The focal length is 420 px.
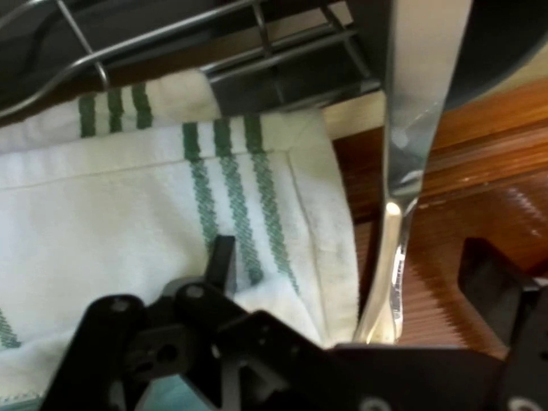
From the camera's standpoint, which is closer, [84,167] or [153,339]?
[153,339]

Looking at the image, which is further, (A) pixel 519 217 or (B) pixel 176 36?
(B) pixel 176 36

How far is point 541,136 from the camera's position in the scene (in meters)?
0.159

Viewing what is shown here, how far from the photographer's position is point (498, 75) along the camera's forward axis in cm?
12.5

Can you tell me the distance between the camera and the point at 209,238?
15.7cm

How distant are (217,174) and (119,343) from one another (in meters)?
0.076

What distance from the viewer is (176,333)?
110 millimetres

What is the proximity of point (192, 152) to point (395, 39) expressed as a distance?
78mm

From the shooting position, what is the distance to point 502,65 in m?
0.124

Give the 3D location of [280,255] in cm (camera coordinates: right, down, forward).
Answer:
(0.2, 1.9, 16.0)

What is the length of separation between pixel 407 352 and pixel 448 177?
88 millimetres

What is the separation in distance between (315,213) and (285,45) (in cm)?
9.6

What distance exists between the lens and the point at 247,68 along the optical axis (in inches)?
7.46

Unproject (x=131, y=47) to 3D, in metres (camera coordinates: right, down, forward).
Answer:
(-0.072, -0.080, 0.212)

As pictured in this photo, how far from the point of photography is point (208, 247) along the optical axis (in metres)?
0.158

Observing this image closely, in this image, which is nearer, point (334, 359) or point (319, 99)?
point (334, 359)

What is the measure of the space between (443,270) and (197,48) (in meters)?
0.162

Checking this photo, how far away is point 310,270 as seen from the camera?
16.6 cm

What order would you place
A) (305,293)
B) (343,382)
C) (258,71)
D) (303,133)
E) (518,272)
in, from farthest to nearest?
(258,71) → (305,293) → (303,133) → (518,272) → (343,382)

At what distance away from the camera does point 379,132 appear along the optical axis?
0.549 feet

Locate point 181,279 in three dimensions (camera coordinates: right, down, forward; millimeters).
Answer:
(-35, 29, 160)

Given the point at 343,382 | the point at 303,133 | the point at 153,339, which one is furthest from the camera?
the point at 303,133
